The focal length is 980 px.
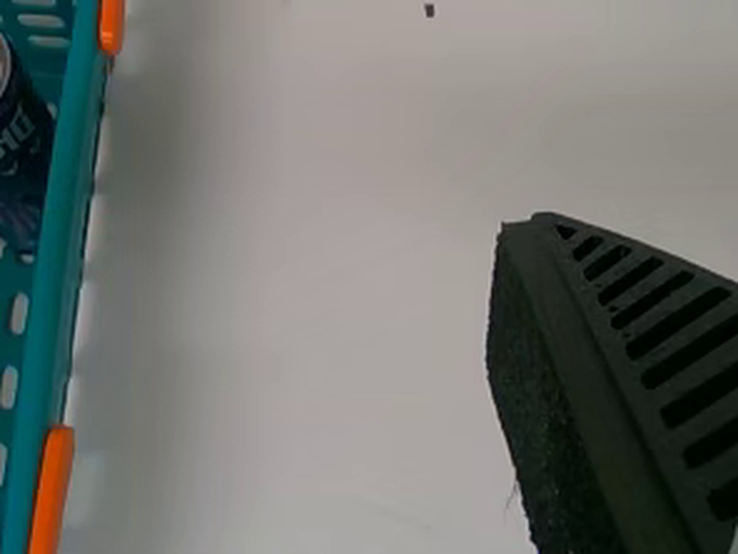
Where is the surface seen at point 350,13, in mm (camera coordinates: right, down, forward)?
(-7, -107, 388)

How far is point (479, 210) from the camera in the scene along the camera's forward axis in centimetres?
36.8

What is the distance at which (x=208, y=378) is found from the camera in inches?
13.66

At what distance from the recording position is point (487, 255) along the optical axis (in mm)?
363

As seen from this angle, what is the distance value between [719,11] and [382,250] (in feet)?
0.559

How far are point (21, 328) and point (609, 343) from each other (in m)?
0.438

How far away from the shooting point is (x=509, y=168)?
37.3 cm

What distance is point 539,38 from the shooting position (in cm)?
38.8

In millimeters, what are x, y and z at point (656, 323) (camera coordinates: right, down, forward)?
(28, 4, 100)

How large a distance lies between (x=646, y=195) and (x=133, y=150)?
0.639ft

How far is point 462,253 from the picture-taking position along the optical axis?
36.3 centimetres

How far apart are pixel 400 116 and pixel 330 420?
0.119 metres

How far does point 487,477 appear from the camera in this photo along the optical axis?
1.124 feet

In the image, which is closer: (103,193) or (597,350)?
(597,350)

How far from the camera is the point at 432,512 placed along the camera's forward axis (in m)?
0.339

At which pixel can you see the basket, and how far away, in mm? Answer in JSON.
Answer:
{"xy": [71, 155], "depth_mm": 300}

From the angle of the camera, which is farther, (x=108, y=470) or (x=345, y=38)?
(x=345, y=38)

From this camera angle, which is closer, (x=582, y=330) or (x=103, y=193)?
(x=582, y=330)
